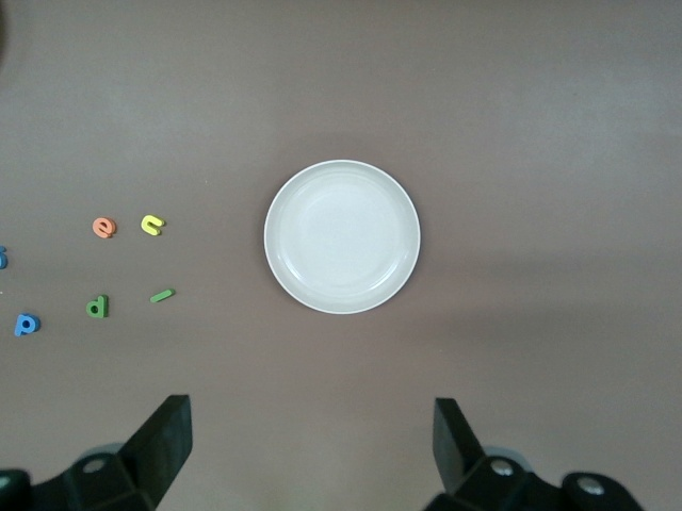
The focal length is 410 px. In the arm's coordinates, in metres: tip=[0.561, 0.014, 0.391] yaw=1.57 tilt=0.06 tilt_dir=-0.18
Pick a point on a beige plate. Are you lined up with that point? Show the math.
Beige plate: at (341, 235)
Spot straight below the gripper: (335, 251)
Gap right in the picture ≈ 0.008 m
Gap up in the picture ≈ 0.021 m
Picture right, in the arm's axes = (cos(yaw), sin(yaw)) = (cos(1.57), sin(1.57)) = (0.001, 1.000)
Picture up, in the arm's axes = (-sin(yaw), cos(yaw)) = (-1.000, 0.001)
Move = gap right * picture right + gap up * picture up = 0.008 * (0.001, 1.000) + 0.021 * (-1.000, 0.001) = (-0.021, 0.008) m
Target = tip + move = (0.561, 0.014) + (-0.021, 0.008) = (0.540, 0.022) m
Distance to move = sqrt((-0.021)^2 + 0.008^2) = 0.022 m
Lined up (within 0.02 m)? 0.022 >= 0.02, so no
